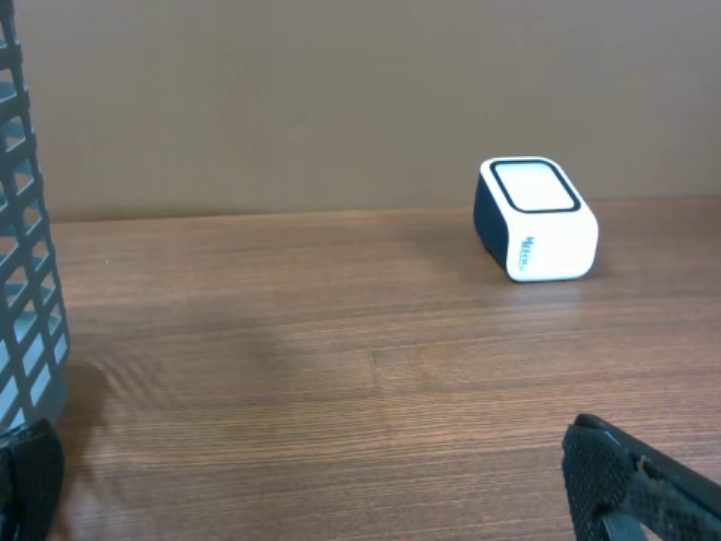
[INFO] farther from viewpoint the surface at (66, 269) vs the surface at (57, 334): surface at (66, 269)
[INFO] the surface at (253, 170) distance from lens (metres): 0.60
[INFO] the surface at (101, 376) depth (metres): 0.35
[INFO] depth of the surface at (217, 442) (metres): 0.30
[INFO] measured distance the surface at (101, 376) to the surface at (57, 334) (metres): 0.06
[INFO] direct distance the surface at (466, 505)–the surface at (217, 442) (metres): 0.15
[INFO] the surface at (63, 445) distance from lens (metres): 0.29
